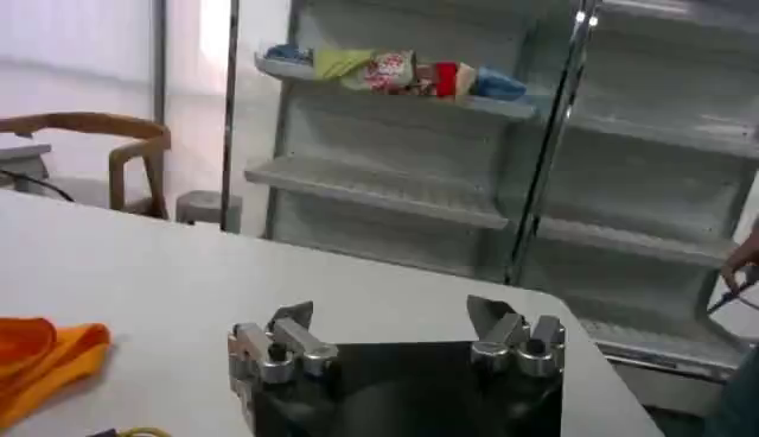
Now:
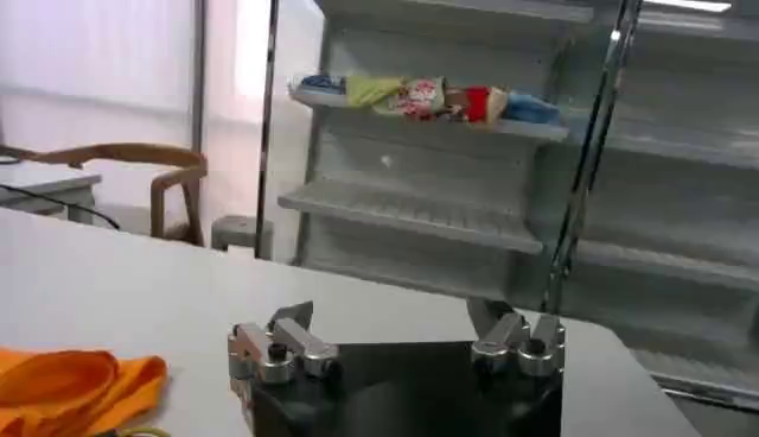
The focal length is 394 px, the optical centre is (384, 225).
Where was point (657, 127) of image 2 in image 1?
[620, 107]
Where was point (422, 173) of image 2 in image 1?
[393, 150]
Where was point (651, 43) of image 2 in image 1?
[617, 23]
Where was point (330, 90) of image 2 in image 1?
[297, 61]
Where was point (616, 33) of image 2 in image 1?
[580, 15]
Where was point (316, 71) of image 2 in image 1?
[284, 42]
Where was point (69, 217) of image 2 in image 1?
[16, 188]
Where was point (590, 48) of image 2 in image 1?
[559, 26]
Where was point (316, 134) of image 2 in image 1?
[285, 108]
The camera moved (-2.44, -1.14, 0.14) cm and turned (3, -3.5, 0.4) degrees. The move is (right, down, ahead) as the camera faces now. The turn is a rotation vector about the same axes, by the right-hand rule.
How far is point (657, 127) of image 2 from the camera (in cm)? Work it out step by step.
Match in image 1: (620, 107)
Lens distortion: small
Corrected for the turn = (620, 107) rotated by (-3, 3.5, -0.4) degrees = (649, 123)
Parallax in x = 649 - 657 = -8 px, too small to triangulate
Depth ≈ 116.5 cm
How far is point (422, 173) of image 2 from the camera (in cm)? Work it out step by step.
Match in image 1: (393, 150)
Lens distortion: small
Corrected for the turn = (393, 150) rotated by (-3, 3.5, -0.4) degrees = (417, 171)
Parallax in x = 417 - 422 = -5 px, too small to triangulate
Depth ≈ 162.5 cm
